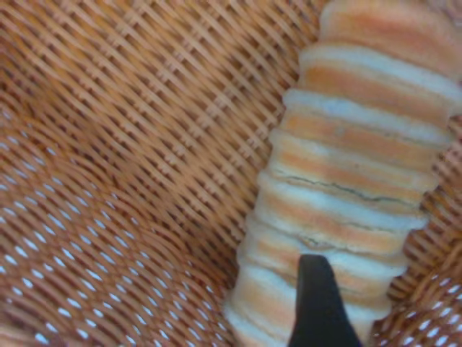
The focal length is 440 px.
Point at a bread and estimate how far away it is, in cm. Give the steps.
Position in the image: (354, 166)
Edge pixels: (271, 156), (420, 203)
Size in the image = sqrt((420 - 271)^2 + (203 - 156)^2) = 156 px
Real size: about 5.5 cm
Distance = focal length * real size / size in the image = 440 * 5.5 / 156 = 15.5 cm
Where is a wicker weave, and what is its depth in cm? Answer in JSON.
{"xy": [131, 144], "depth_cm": 19.6}
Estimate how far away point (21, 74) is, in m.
0.192
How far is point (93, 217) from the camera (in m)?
0.179
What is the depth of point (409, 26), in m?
0.145
